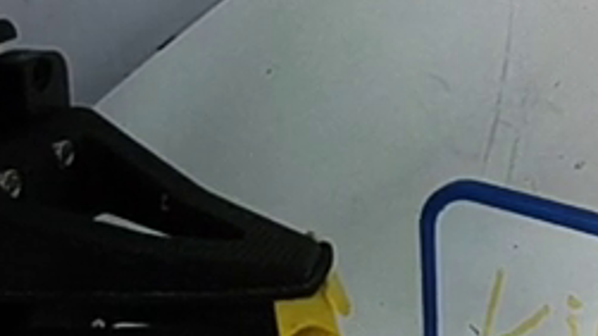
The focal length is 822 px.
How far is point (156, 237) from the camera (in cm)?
15.6
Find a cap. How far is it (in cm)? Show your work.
Location: (310, 320)
Opposite edges: (275, 322), (339, 322)
Span in the image = 339 - 275 = 64 px
Real span ≈ 1.2 cm
Distance = focal length × real span / span in the image = 822 × 1.2 / 64 = 15.4 cm
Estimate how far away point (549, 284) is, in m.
0.25
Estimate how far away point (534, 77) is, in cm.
50.2
